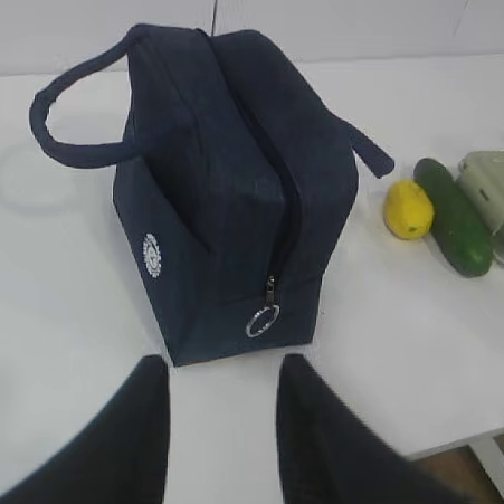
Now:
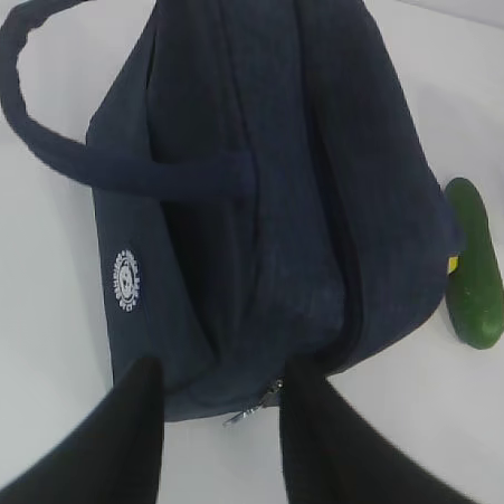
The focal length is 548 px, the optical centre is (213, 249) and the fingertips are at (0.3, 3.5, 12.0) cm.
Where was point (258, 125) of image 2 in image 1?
[190, 93]
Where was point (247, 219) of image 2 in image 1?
[194, 140]
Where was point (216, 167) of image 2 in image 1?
[167, 116]
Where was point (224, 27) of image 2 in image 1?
[159, 54]
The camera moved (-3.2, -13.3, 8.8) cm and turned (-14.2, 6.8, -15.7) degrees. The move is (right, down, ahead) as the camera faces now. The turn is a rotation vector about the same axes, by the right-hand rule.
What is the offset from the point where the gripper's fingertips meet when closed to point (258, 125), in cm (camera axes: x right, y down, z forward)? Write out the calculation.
Match in image 1: (190, 93)
Lens distortion: small
Without the rotation = (190, 93) rotated by (14.2, -6.8, 15.7) degrees = (187, -79)
Parallax in y = -79 - 125 = -204 px
Pixels from centre = -79 - 249 = -328 px
Depth = (focal length * move down - pixels from centre * move ahead) / parallax = (548 * (-13.3) - (-328) * 8.8) / (-204) = (-7288.4 - (-2886.4)) / (-204) = -4402 / (-204) = 21.6 cm
Right of the camera = (x - centre x) * depth / focal length = (258 - 213) * 21.6 / 548 = 1.8 cm
Down from the camera = (y - centre y) * depth / focal length = (125 - 249) * 21.6 / 548 = -4.9 cm
From the fingertips = (right, down, depth) - fingertips = (1.8, -4.9, 21.6) - (0.3, 3.5, 12.0) = (1.5, -8.4, 9.6) cm
Would closing now pinch that exact spot? no
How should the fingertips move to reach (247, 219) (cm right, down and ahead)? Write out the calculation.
Match in image 1: (194, 140)
Lens distortion: small
Without the rotation = (194, 140) rotated by (14.2, -6.8, 15.7) degrees = (177, -22)
Parallax in y = -22 - 219 = -241 px
Pixels from centre = -22 - 249 = -271 px
Depth = (focal length * move down - pixels from centre * move ahead) / parallax = (548 * (-13.3) - (-271) * 8.8) / (-241) = (-7288.4 - (-2384.8)) / (-241) = -4903.6 / (-241) = 20.3 cm
Right of the camera = (x - centre x) * depth / focal length = (247 - 213) * 20.3 / 548 = 1.3 cm
Down from the camera = (y - centre y) * depth / focal length = (219 - 249) * 20.3 / 548 = -1.1 cm
From the fingertips = (right, down, depth) - fingertips = (1.3, -1.1, 20.3) - (0.3, 3.5, 12.0) = (1.0, -4.6, 8.3) cm
Would closing now pinch that exact spot? no
